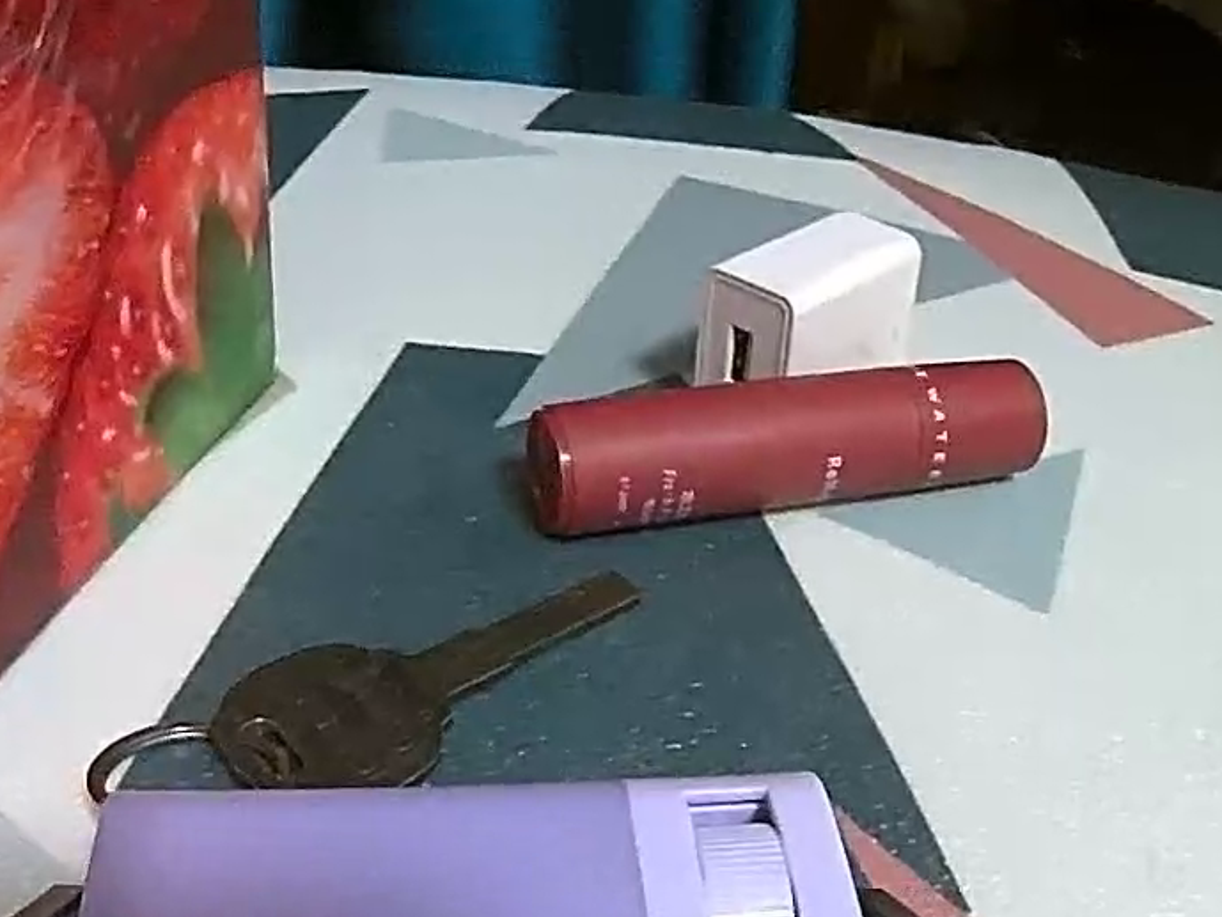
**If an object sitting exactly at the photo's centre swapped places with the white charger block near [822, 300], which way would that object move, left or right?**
right

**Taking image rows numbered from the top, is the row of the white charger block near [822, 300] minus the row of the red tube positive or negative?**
negative

